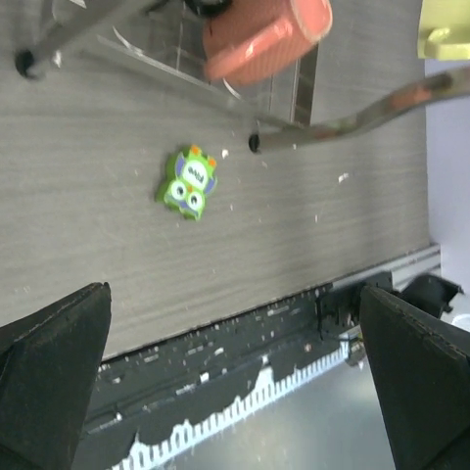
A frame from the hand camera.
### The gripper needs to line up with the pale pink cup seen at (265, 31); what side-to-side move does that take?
0.023 m to the right.

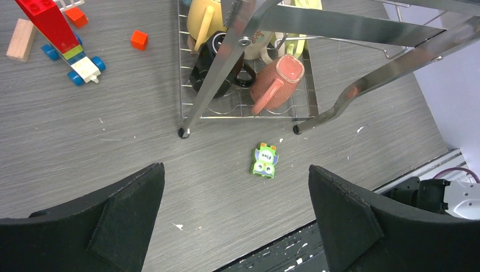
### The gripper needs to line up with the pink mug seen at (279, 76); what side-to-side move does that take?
0.070 m to the right.

